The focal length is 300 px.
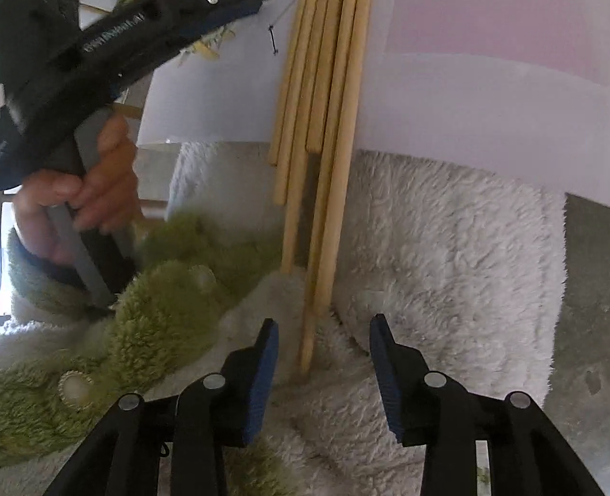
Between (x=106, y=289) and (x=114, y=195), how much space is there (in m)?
0.062

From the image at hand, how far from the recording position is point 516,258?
9.9cm

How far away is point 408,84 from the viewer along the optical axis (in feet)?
0.330

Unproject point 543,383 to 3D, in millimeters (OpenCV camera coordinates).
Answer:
(111, 64, 93)

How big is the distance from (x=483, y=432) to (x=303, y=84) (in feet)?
0.511

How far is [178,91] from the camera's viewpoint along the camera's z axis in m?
0.200

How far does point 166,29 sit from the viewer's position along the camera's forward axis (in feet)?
0.340

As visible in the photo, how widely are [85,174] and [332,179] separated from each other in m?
0.134

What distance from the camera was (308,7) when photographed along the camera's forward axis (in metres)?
0.123

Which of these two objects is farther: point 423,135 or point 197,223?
point 197,223

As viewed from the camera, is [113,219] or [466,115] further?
[113,219]

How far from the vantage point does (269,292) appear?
0.499 ft

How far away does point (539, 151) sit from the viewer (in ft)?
0.241

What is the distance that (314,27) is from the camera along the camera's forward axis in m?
0.124

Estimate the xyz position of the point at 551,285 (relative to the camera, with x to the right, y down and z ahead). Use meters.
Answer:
(0.106, 0.016, 0.094)

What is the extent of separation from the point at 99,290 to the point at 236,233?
10.1 cm

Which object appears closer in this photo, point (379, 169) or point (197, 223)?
point (379, 169)

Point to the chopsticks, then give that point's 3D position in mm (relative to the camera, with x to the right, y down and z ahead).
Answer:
(325, 106), at (9, -64, 122)
